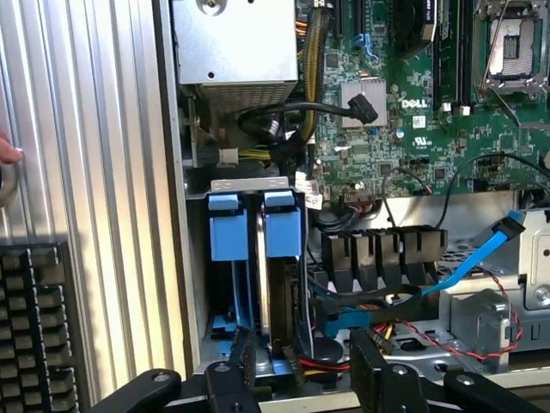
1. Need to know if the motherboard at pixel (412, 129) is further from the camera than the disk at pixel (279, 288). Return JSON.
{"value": true}
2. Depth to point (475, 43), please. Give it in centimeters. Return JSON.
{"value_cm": 33.5}
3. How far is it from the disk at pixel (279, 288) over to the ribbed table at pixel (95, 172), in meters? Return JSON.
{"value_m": 0.241}
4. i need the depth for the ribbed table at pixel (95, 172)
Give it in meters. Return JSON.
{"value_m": 0.340}
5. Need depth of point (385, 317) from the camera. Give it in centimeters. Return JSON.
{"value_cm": 18.1}
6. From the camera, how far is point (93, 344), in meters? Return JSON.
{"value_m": 0.360}
